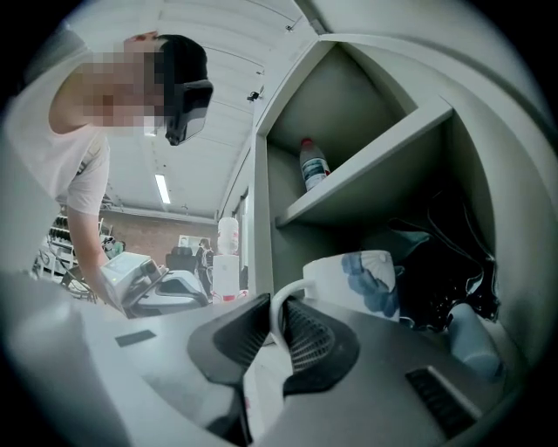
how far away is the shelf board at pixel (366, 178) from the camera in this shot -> I'd estimate 12.4 cm.
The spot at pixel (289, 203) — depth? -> I'd estimate 27.4 cm.
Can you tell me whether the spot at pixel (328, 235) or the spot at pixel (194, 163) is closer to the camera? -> The nearer one is the spot at pixel (328, 235).
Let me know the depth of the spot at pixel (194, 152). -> 211.6 cm, roughly.
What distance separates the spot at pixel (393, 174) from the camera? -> 11.6 cm.
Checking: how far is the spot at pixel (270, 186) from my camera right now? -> That's 27.1 cm.
